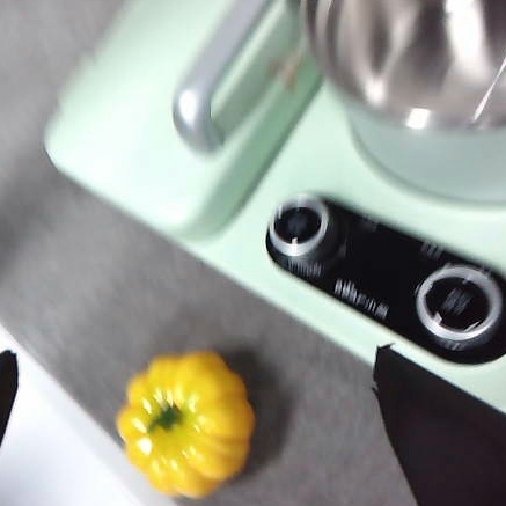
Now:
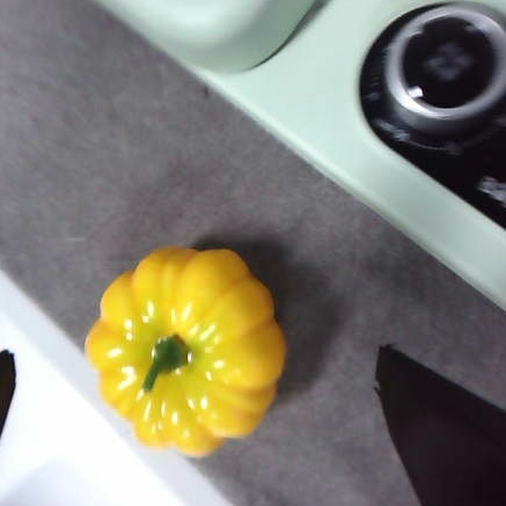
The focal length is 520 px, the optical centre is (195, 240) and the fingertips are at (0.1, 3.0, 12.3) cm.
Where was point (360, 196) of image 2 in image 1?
[286, 309]
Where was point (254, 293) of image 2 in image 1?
[225, 374]
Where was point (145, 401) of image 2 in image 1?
[154, 455]
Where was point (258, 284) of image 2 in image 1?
[231, 370]
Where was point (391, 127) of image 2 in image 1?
[286, 264]
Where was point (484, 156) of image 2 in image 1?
[337, 271]
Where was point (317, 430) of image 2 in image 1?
[287, 486]
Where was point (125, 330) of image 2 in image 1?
[143, 406]
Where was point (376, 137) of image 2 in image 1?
[282, 271]
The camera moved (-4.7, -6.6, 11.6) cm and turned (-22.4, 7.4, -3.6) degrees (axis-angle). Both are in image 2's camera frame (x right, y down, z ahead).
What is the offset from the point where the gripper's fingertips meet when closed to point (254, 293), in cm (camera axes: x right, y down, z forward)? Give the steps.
In image 1: (225, 374)
Lens distortion: small
Without the rotation = (225, 374) rotated by (22.4, -7.4, 3.6) degrees = (155, 167)
Disparity in y = 167 - 293 = -126 px
Pixels from centre = 167 - 240 = -73 px
Depth = (focal length · move down - pixels from centre · move ahead) / disparity = (520 · (-6.6) - (-73) · 11.6) / (-126) = (-3432 - (-846.8)) / (-126) = -2585.2 / (-126) = 20.5 cm
Right of the camera = (x - centre x) · depth / focal length = (254 - 195) · 20.5 / 520 = 2.3 cm
Down from the camera = (y - centre y) · depth / focal length = (293 - 240) · 20.5 / 520 = 2.1 cm
From the fingertips = (right, down, depth) - fingertips = (2.3, 2.1, 20.5) - (0.1, 3.0, 12.3) = (2.2, -0.9, 8.2) cm
Between the fingers? no
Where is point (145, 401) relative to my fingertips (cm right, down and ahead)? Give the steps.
In image 1: (154, 455)
Lens distortion: small
Without the rotation = (154, 455) rotated by (22.4, -7.4, 3.6) degrees = (84, 238)
Disparity in y = 238 - 401 = -163 px
Pixels from centre = 238 - 240 = -2 px
Depth = (focal length · move down - pixels from centre · move ahead) / disparity = (520 · (-6.6) - (-2) · 11.6) / (-163) = (-3432 - (-23.2)) / (-163) = -3408.8 / (-163) = 20.9 cm
Right of the camera = (x - centre x) · depth / focal length = (145 - 195) · 20.9 / 520 = -2.0 cm
Down from the camera = (y - centre y) · depth / focal length = (401 - 240) · 20.9 / 520 = 6.5 cm
From the fingertips = (right, down, depth) - fingertips = (-2.0, 6.5, 20.9) - (0.1, 3.0, 12.3) = (-2.1, 3.5, 8.6) cm
Between the fingers? no
